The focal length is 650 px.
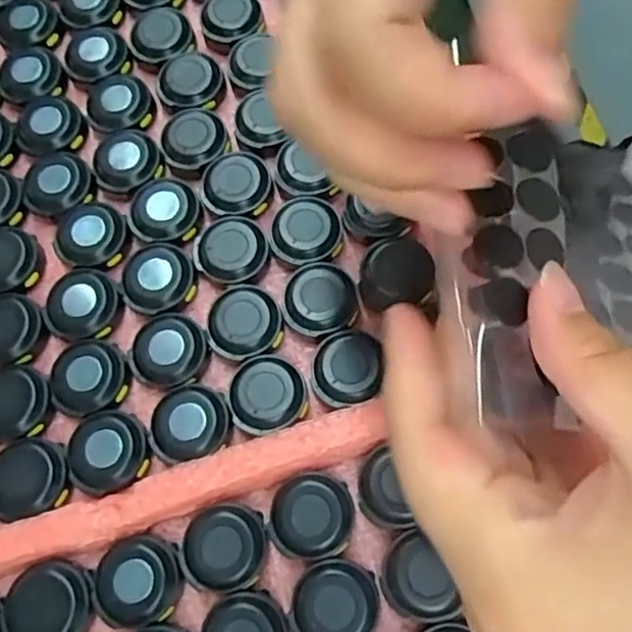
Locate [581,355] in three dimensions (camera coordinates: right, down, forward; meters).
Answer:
(0.062, 0.009, 0.152)

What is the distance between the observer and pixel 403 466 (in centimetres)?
14.9

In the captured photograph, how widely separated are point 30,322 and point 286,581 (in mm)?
142

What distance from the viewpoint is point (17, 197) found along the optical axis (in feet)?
0.914

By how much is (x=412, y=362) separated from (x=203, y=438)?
104 mm

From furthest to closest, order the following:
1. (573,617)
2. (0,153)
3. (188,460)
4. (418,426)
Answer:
(0,153), (188,460), (418,426), (573,617)

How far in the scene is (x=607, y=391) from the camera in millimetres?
145

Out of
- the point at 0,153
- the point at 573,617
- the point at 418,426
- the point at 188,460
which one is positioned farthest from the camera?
the point at 0,153

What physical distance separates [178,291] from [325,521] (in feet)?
0.351

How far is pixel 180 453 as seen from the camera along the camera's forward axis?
23.8 centimetres

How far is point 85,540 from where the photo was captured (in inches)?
9.01

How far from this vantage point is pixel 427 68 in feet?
0.416

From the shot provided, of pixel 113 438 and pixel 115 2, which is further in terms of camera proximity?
pixel 115 2

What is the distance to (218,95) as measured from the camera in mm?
297

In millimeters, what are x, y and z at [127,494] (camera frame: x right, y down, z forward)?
(-68, 65, 234)

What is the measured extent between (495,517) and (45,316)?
0.199m

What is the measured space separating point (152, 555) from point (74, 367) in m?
0.077

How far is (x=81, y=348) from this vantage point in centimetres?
25.4

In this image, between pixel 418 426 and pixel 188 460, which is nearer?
pixel 418 426

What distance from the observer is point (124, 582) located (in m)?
0.223

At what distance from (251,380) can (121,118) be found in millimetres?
136

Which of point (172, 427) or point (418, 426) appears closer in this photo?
point (418, 426)

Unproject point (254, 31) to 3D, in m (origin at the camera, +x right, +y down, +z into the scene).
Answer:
(-0.029, -0.133, 0.302)
